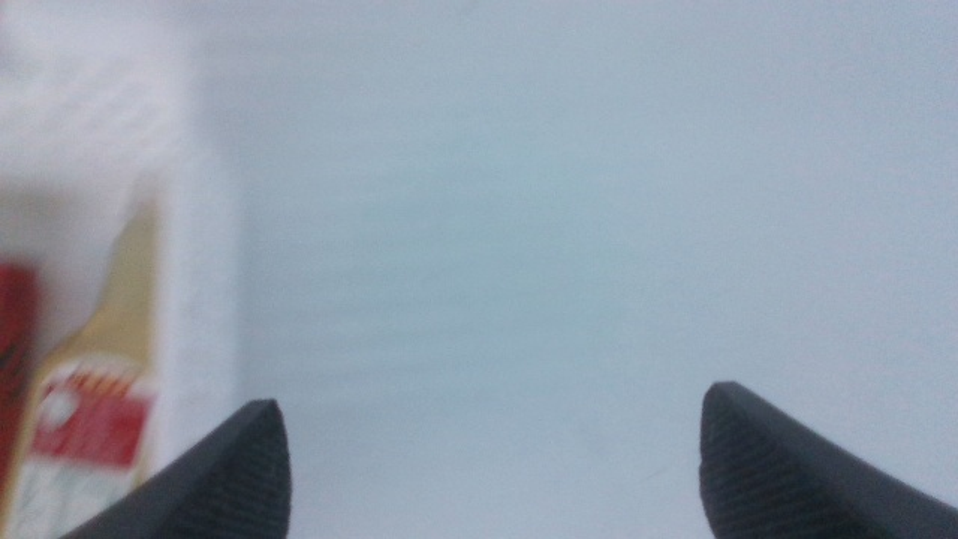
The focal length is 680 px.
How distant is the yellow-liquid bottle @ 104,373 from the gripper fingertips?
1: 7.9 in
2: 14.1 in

1: 7.9 in

